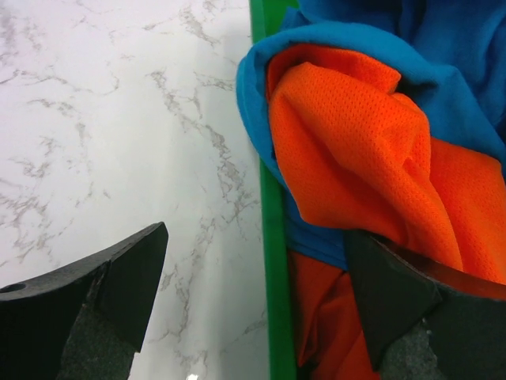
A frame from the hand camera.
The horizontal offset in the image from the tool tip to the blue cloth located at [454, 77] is 8cm right.
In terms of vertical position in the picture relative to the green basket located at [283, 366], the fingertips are further up.
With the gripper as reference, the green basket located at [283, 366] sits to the right.
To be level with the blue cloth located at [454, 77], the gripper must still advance 3cm.
